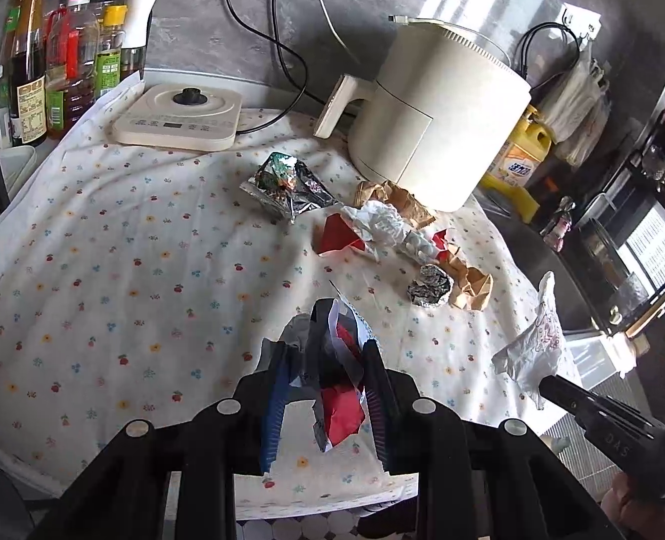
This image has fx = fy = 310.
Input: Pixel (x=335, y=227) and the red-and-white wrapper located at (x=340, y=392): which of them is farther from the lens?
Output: pixel (x=335, y=227)
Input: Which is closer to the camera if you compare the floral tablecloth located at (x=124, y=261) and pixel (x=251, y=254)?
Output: floral tablecloth located at (x=124, y=261)
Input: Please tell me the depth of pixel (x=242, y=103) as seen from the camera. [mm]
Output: 492
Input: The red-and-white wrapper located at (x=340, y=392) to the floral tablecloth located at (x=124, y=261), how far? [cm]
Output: 20.8
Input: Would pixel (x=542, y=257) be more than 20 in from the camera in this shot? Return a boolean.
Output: True
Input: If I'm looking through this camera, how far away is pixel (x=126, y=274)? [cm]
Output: 20.7
